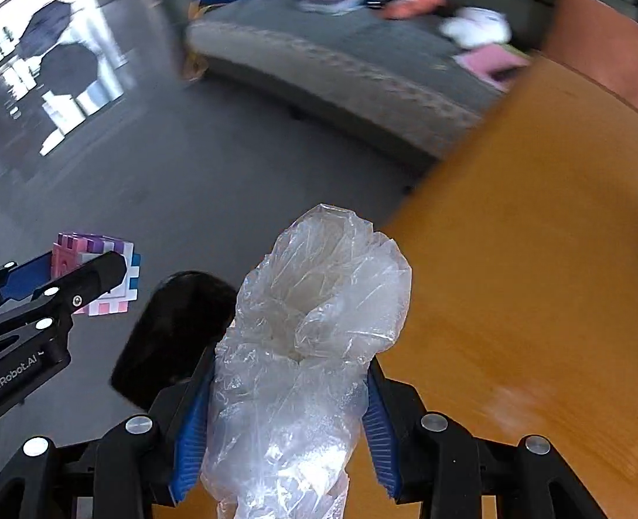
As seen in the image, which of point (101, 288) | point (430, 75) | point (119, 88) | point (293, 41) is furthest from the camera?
point (119, 88)

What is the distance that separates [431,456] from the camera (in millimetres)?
68

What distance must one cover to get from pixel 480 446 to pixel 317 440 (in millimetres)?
45

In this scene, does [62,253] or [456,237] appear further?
[456,237]

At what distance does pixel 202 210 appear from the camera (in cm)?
119.1

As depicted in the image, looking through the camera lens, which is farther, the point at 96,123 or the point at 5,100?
the point at 5,100

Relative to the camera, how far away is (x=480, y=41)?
822 millimetres

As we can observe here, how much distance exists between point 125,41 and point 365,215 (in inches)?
111.32

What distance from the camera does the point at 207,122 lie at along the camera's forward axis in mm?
1452

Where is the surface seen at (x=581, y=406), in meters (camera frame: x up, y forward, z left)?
(-0.096, 0.180, -0.180)

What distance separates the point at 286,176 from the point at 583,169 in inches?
40.86

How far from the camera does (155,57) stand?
1.528 meters

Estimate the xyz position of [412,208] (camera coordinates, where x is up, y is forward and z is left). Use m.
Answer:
(0.039, 0.269, -0.072)

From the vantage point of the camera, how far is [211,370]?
3.97 inches

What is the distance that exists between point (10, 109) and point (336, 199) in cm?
333.4

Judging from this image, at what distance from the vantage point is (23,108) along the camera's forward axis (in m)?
2.142

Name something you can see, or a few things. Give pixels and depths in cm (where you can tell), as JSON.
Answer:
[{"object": "crumpled clear plastic bag", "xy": [306, 358]}, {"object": "black bin", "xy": [171, 335], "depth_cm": 78.7}]

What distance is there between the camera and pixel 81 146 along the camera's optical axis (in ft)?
5.099
